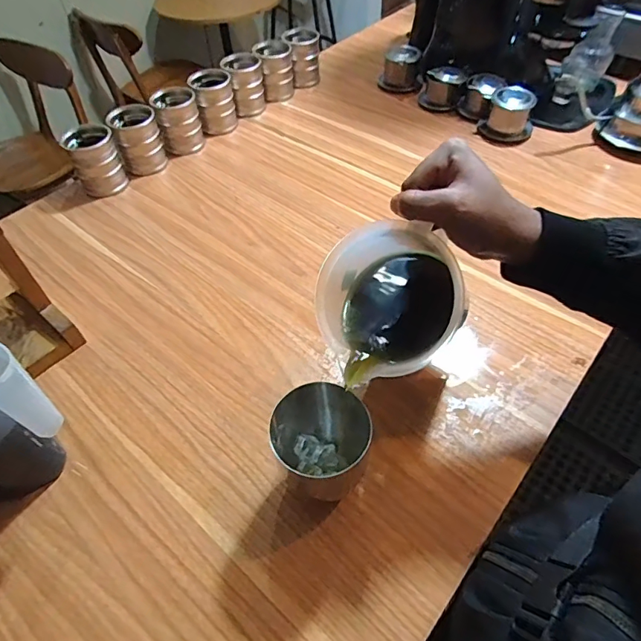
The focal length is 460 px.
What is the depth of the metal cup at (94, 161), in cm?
74.6
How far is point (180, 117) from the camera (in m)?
0.781
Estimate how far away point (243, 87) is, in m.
0.857
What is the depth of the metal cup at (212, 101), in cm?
85.3
